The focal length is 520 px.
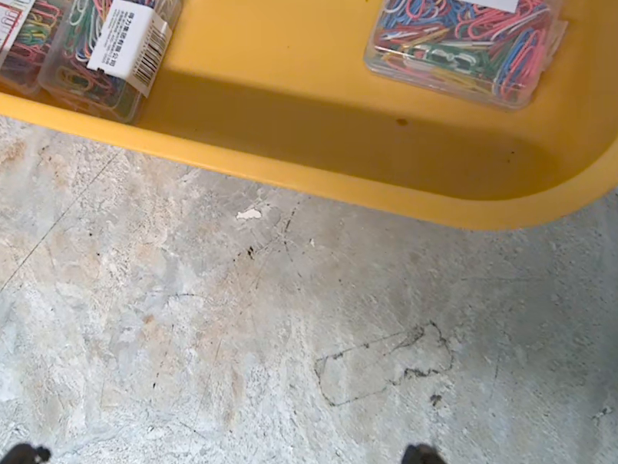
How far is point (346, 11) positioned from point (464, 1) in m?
0.06

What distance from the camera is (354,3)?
0.837 ft

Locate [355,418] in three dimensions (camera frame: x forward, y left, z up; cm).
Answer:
(23.3, -1.7, -7.2)

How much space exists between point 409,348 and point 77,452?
0.16 m

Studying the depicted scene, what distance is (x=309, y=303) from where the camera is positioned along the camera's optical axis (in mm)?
241

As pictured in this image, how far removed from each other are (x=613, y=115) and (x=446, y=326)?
97 millimetres

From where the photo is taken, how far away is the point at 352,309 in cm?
23.9

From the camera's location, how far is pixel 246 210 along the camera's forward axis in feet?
0.81

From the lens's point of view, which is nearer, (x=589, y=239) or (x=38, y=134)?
(x=589, y=239)

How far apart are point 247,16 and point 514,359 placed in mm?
189

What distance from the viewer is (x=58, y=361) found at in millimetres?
243

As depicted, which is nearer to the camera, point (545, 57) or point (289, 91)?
point (545, 57)

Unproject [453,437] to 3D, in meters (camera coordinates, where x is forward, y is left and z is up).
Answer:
(0.231, -0.055, -0.075)

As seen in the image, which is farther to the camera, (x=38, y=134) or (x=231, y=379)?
(x=38, y=134)

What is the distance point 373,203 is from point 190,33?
149 millimetres

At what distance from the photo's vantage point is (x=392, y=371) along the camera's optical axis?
0.772 feet

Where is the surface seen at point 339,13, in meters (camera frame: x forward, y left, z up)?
(0.255, -0.014, 0.101)

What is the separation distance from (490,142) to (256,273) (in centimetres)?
11.6

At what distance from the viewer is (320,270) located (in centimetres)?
24.2

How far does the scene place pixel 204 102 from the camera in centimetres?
25.3

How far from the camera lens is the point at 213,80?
0.26 metres
